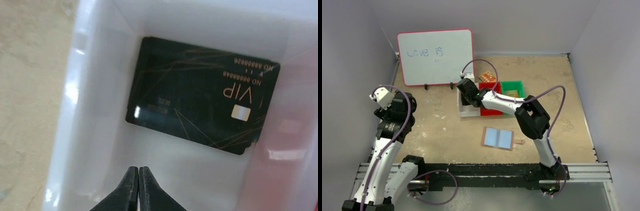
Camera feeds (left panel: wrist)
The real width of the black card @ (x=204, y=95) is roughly 63 mm.
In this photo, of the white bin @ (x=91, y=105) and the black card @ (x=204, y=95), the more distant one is the black card.
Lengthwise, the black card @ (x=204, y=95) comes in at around 93 mm.
